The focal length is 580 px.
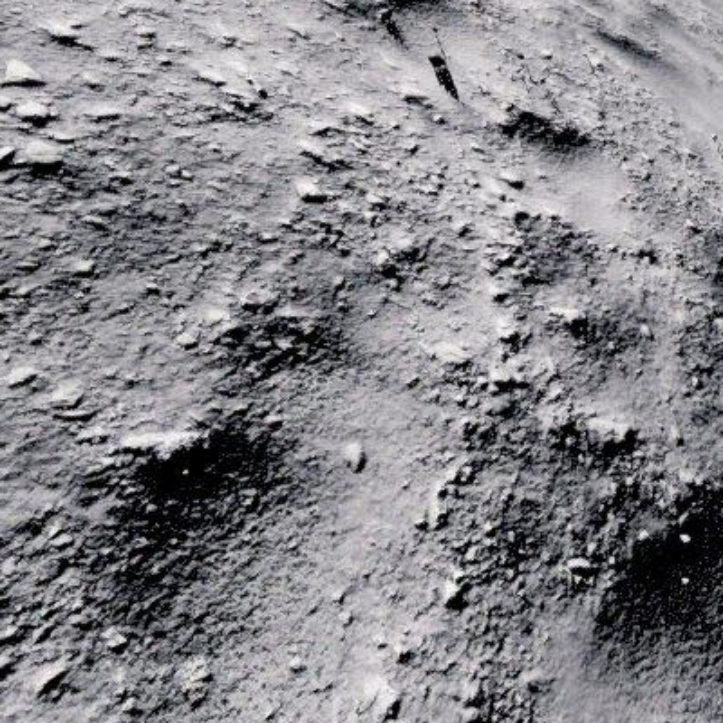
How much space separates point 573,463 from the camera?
1.55 meters

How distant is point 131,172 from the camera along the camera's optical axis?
4.84 feet

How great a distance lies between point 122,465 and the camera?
1.12 m

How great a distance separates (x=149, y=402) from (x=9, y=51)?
1.04m

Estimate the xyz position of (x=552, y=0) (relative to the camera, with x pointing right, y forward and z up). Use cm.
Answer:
(141, 403, 267)

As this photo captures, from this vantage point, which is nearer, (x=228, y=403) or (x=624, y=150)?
(x=228, y=403)

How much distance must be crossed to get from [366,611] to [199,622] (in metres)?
0.30

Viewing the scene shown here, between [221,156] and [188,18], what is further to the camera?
[188,18]

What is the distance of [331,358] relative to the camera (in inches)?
55.9

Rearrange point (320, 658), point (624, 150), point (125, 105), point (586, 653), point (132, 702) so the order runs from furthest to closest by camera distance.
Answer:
point (624, 150) → point (125, 105) → point (586, 653) → point (320, 658) → point (132, 702)

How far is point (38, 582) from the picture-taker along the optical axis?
99 cm

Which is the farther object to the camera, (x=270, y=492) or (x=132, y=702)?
(x=270, y=492)

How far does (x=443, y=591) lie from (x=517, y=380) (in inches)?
25.6

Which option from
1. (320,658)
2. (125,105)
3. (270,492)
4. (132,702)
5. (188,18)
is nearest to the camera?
(132,702)

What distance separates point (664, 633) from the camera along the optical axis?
54.5 inches

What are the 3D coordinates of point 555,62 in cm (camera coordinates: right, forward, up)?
(116, 327, 179)

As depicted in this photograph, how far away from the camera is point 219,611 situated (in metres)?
1.06

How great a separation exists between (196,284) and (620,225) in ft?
6.25

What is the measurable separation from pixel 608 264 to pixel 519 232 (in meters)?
0.43

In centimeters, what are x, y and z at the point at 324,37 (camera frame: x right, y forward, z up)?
(-14, 224, 128)

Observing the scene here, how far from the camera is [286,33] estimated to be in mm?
2137

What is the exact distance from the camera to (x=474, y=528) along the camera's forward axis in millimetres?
1329

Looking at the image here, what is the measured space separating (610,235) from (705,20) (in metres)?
6.13
